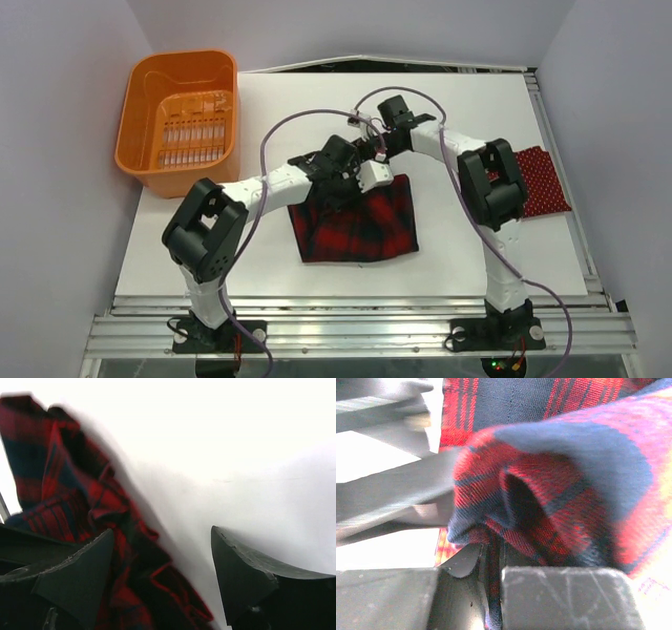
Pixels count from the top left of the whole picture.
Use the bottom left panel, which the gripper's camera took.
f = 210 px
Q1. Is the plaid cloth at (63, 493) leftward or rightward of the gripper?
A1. left

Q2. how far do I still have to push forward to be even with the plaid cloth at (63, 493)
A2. 0.030 metres

